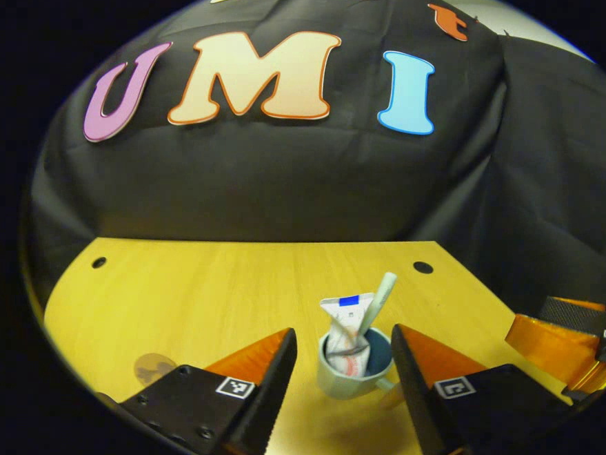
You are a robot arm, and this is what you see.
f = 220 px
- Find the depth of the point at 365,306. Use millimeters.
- About 177 mm.
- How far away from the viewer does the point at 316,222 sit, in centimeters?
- About 55.9 cm.
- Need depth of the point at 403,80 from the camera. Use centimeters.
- About 37.6 cm.
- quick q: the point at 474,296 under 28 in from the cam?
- Yes.
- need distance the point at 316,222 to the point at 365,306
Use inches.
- About 15.5 in.
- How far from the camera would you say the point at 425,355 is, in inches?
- About 3.3 in.
